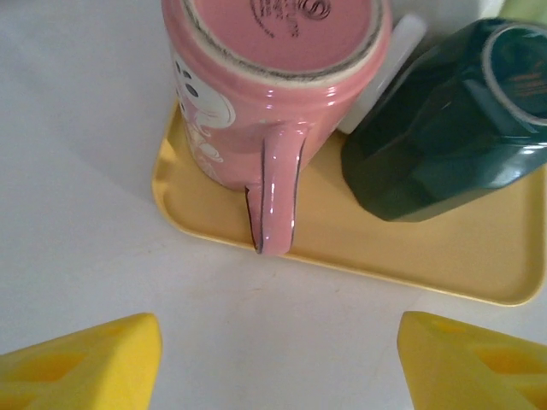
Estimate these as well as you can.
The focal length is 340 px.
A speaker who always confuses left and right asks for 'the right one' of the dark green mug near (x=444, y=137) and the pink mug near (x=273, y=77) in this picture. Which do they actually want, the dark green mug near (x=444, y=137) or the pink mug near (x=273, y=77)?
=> the pink mug
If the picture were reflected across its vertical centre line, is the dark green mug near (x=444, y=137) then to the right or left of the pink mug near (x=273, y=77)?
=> left
